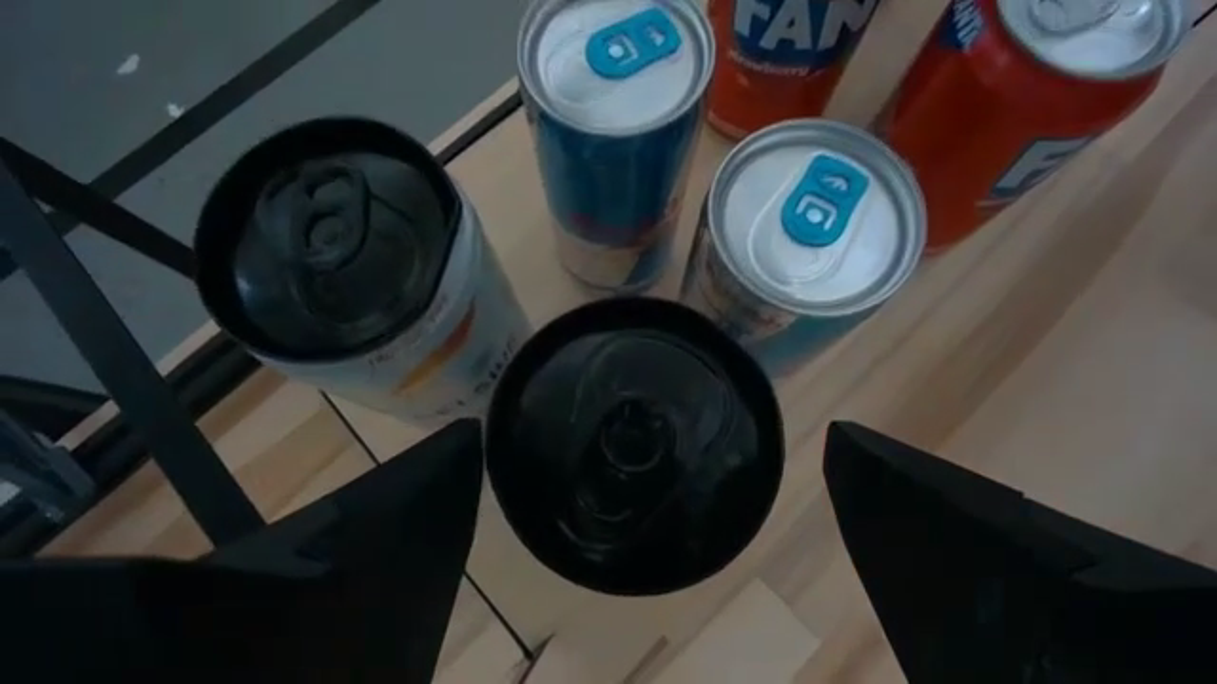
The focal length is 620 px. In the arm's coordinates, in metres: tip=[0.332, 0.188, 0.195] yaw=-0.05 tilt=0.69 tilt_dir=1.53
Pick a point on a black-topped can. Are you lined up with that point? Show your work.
Black-topped can: at (634, 441)
Spot straight below the gripper: (669, 455)
Error right in the image ≈ -0.006 m
Error up in the image ≈ 0.003 m
Image right, in the arm's axes = (cos(yaw), sin(yaw)) = (cos(-0.05), sin(-0.05)) = (0.999, -0.050)
Image up, in the arm's axes = (-sin(yaw), cos(yaw)) = (0.050, 0.999)
Move = error right × image right + error up × image up = -0.006 × (0.999, -0.050) + 0.003 × (0.050, 0.999) = (-0.006, 0.003) m
Goal = tip + move = (0.332, 0.188) + (-0.006, 0.003) = (0.326, 0.191) m
Distance to move = √((-0.006)² + 0.003²) = 0.007 m
Lined up (within 0.02 m)? 0.007 < 0.02, so yes
